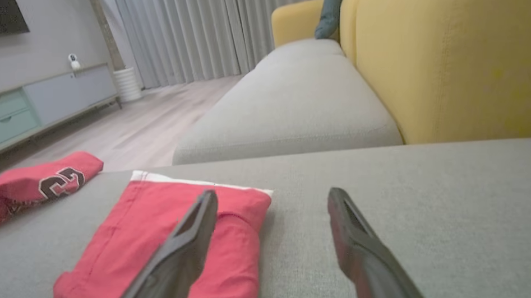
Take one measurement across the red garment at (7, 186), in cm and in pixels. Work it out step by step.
True span ≈ 6.5 cm
Edges: (1, 173), (19, 209)
Span in the image = √((19 − 1)² + (209 − 173)²) = 40 px
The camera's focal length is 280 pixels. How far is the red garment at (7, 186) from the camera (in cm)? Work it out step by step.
Depth = focal length × true span ÷ span in the image = 280 × 6.5 ÷ 40 = 45.5 cm
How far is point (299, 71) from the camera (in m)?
1.13
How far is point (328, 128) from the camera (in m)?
0.62
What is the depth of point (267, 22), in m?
3.47
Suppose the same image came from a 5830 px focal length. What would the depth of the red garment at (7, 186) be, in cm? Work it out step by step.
Depth = focal length × true span ÷ span in the image = 5830 × 6.5 ÷ 40 = 947.4 cm
